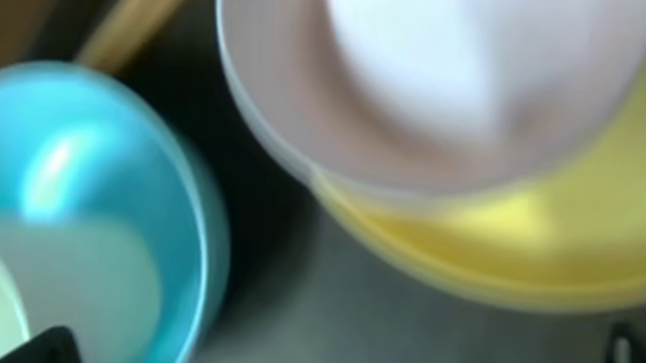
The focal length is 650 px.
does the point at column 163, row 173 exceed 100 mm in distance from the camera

Yes.

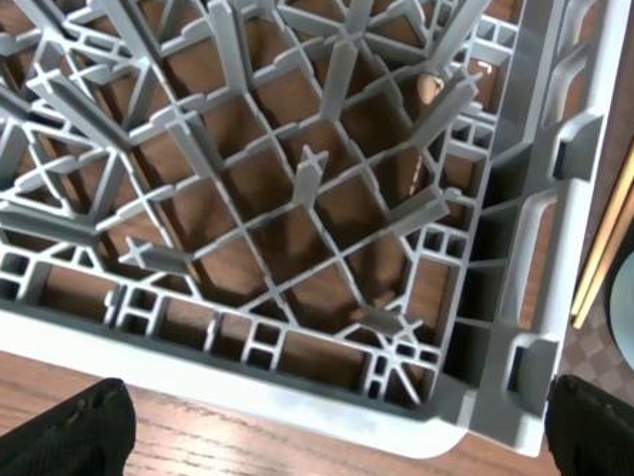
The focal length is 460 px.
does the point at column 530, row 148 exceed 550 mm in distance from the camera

No.

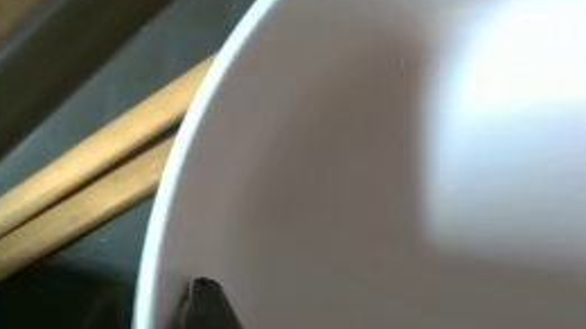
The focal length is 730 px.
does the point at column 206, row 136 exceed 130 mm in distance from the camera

No.

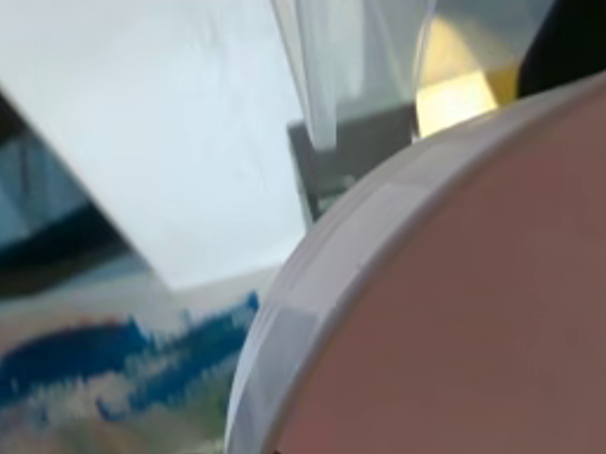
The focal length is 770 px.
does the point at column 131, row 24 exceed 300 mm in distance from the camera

Yes.

